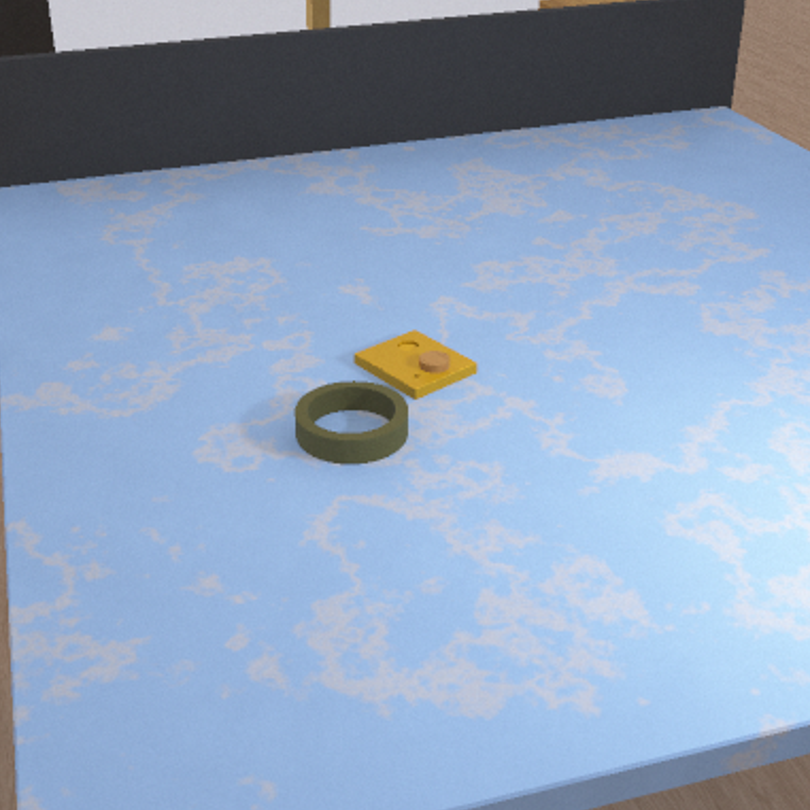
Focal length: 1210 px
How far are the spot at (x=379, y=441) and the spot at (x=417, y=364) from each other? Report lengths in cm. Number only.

14.7

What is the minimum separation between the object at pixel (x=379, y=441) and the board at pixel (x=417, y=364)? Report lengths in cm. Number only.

3.0

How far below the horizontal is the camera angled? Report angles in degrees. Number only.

31

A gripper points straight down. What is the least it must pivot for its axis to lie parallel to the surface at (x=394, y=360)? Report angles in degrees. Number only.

89

